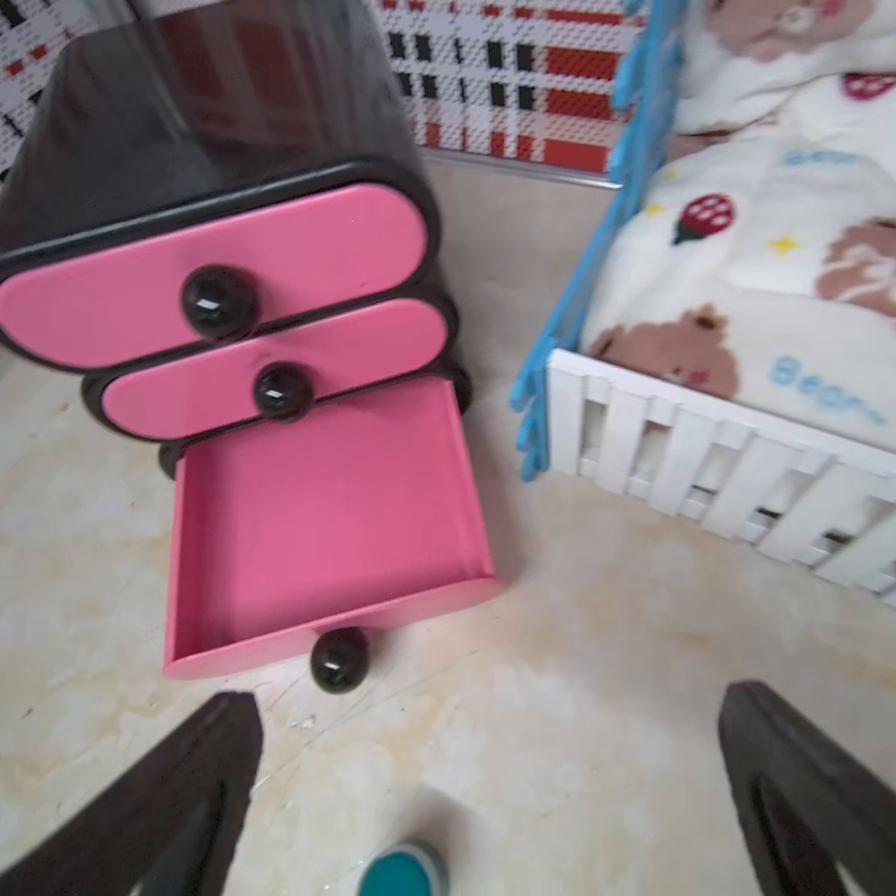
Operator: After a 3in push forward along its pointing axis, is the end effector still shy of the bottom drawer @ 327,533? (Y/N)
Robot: Y
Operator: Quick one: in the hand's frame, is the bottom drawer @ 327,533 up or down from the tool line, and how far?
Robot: Move 4.0in down.
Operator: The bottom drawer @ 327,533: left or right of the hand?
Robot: Left, no doubt.
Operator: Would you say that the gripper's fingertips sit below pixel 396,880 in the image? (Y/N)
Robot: N.
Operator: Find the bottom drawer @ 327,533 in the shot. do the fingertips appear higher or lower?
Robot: In the shot, the fingertips appear lower than the bottom drawer @ 327,533.
